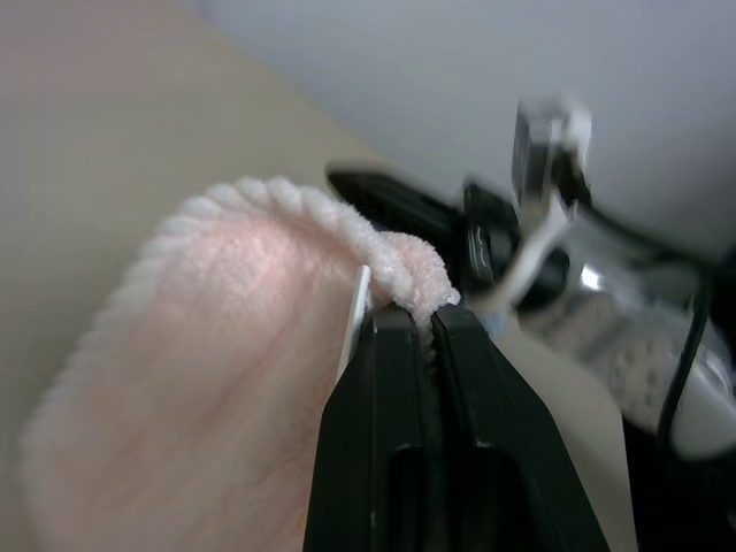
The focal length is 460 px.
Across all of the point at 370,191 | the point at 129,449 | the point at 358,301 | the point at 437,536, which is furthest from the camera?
the point at 370,191

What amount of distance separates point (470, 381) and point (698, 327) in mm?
236

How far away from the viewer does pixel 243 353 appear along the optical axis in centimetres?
12.1

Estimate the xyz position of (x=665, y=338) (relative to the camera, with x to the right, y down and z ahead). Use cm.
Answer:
(16.3, 3.3, 24.6)

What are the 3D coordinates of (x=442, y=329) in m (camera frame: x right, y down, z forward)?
(0.013, 0.009, 0.080)

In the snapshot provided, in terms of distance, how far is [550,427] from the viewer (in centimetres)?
6.2

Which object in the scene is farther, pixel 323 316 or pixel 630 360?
pixel 630 360

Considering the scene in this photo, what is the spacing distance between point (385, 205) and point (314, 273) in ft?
0.381

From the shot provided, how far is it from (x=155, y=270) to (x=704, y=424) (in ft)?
0.943

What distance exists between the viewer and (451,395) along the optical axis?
6.7 centimetres

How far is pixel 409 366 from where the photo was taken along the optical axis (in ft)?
0.227

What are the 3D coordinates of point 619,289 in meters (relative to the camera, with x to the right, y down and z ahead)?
(0.135, 0.006, 0.242)

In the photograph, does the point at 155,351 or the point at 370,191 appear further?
the point at 370,191

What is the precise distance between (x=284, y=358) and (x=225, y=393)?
0.072ft

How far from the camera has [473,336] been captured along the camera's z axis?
0.251 feet

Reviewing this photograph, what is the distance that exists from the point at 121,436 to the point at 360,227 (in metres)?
0.101

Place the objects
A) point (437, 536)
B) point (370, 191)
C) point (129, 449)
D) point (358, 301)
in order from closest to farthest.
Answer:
point (437, 536)
point (358, 301)
point (129, 449)
point (370, 191)

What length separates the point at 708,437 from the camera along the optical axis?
0.819 ft

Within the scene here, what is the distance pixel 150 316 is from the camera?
13.6cm

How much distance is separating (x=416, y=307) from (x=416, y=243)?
0.066ft

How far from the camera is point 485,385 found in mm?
66

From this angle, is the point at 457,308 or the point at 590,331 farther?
the point at 590,331

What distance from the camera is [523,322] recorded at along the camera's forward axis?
0.872 ft
